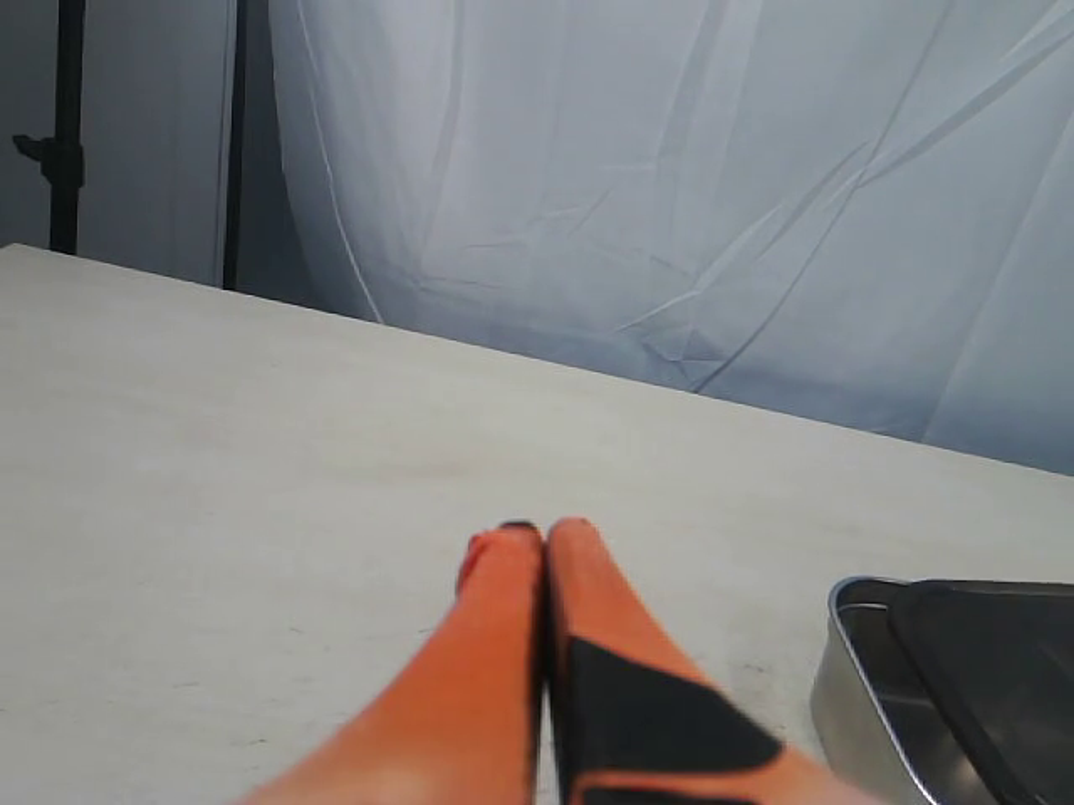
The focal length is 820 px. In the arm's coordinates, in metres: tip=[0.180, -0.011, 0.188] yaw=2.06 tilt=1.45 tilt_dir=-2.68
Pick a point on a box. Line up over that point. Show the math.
Box: pixel (858, 671)
Where the gripper would land: below the image
Gap right in the image ≈ 0.185 m
Gap up in the image ≈ 0.167 m
Image right, in the arm's axes = (cos(yaw), sin(yaw)) = (cos(2.06), sin(2.06)) = (-0.470, 0.883)
Image up, in the arm's axes = (-sin(yaw), cos(yaw)) = (-0.883, -0.470)
Move = gap right * image right + gap up * image up = 0.185 * (-0.470, 0.883) + 0.167 * (-0.883, -0.470) = (-0.234, 0.085) m
Goal = tip + move = (0.180, -0.011) + (-0.234, 0.085) = (-0.054, 0.074) m
Distance to move = sqrt((-0.234)^2 + 0.085^2) = 0.249 m
Lined up to begin with (within 0.02 m)? 0.249 >= 0.02, so no
